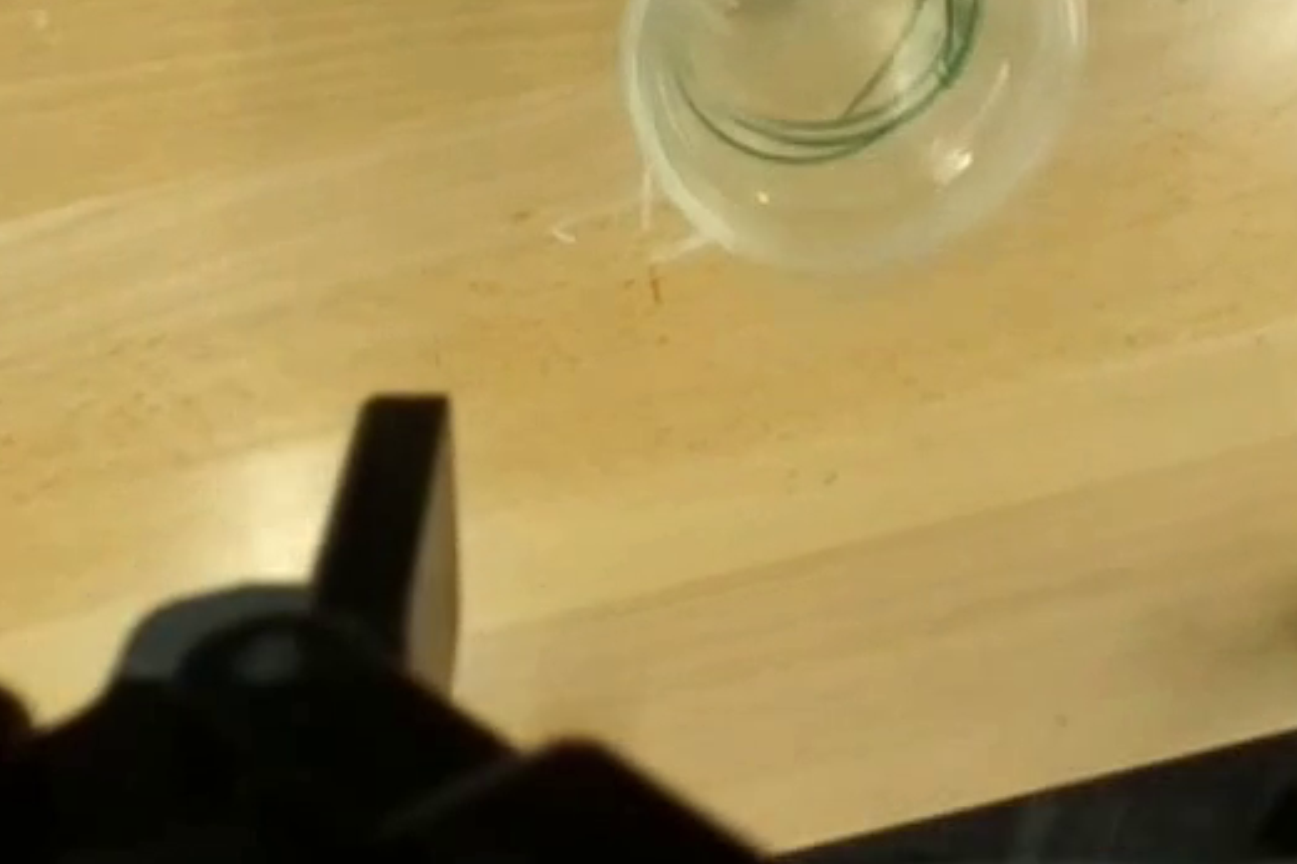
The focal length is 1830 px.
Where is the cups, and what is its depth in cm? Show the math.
Pixel: (855, 53)
Opposite edges: (621, 49), (1084, 49)
Size in the image = 1084 - 621 = 463 px
Real size ~ 11.9 cm
Depth = focal length * real size / size in the image = 1830 * 11.9 / 463 = 47.0 cm
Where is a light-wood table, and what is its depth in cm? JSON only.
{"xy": [58, 118], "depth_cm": 48.9}
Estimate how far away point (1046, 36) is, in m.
0.469
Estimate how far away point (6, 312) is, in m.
0.516
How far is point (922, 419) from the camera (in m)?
0.558
